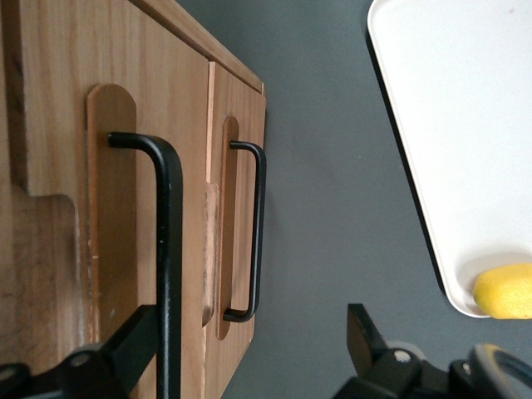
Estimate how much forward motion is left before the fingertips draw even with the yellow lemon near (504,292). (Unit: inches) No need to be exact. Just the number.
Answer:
6
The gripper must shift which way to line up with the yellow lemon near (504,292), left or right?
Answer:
right
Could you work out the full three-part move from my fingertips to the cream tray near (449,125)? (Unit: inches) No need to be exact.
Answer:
right 8; up 4; forward 8
